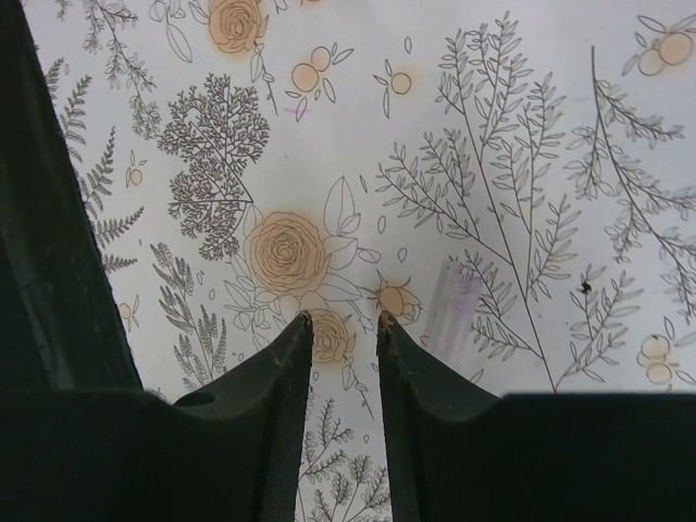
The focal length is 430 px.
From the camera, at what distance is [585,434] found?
0.033 m

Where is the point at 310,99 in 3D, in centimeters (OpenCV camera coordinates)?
(-1.6, -7.2, 18.3)

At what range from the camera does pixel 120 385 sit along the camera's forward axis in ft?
0.797

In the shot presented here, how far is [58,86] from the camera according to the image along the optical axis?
0.223 m

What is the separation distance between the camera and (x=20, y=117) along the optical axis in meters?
0.234

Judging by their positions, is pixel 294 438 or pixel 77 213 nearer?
pixel 294 438

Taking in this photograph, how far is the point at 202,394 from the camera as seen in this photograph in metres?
0.080

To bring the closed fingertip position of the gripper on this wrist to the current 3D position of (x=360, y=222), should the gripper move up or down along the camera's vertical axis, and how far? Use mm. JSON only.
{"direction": "up", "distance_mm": 38}

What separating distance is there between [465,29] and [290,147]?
0.276ft

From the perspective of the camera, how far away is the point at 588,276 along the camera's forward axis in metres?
0.161

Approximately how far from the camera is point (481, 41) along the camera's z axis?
0.526ft

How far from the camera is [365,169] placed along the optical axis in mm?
181

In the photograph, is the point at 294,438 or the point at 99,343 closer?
the point at 294,438

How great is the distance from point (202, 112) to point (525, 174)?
14.6cm

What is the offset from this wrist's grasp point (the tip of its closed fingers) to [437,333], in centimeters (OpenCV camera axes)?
(3.9, 1.0, 3.3)

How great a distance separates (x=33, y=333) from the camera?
0.256 m

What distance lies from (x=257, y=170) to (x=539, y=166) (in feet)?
0.392

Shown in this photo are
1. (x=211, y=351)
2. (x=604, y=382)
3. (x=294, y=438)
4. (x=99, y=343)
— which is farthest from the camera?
(x=99, y=343)

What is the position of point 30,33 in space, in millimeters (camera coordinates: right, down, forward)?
(-167, -122, 223)

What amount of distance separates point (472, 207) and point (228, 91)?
0.395ft

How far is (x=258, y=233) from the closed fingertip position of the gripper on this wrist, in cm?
7.4

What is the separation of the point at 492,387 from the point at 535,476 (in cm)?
15.9

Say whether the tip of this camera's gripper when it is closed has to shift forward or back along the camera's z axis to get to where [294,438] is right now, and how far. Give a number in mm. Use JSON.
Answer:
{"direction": "back", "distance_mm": 51}

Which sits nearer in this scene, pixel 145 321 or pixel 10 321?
pixel 145 321

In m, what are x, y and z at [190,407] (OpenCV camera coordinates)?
(-0.026, 0.024, 0.071)

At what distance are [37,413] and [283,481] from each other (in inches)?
2.31

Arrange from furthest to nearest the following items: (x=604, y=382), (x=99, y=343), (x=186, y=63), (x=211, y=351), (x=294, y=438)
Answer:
(x=99, y=343) > (x=211, y=351) > (x=186, y=63) > (x=604, y=382) > (x=294, y=438)
